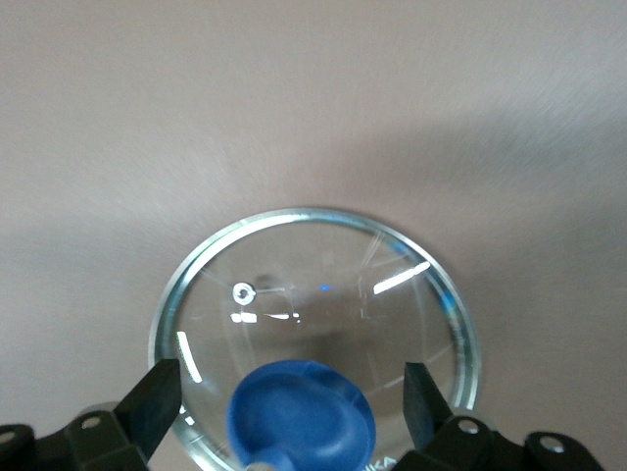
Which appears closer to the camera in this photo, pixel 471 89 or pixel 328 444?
pixel 328 444

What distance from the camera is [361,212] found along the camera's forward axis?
19.1 centimetres

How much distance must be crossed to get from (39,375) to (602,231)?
0.319 metres

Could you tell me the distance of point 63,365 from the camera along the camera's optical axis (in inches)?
8.74

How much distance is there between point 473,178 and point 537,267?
2.19 inches

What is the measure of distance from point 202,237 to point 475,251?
0.463ft

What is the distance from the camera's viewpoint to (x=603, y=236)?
18.4cm

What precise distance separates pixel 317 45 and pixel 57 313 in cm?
20.5

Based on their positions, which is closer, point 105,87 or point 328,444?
point 328,444

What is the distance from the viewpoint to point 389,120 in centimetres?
18.3

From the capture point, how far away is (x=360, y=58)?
7.07 inches

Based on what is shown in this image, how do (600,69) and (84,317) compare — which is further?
(84,317)

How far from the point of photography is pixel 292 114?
187mm

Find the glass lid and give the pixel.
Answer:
(313,294)

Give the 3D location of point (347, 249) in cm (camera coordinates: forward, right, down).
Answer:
(19.5, 1.6, 0.5)

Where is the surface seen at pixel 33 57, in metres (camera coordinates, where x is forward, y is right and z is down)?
(0.193, -0.145, -0.093)

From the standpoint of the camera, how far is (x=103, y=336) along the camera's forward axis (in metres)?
0.216

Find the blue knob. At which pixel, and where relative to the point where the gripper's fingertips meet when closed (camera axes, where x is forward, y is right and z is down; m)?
(299, 416), offset (-0.012, 0.003, 0.009)

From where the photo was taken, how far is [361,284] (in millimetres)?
198
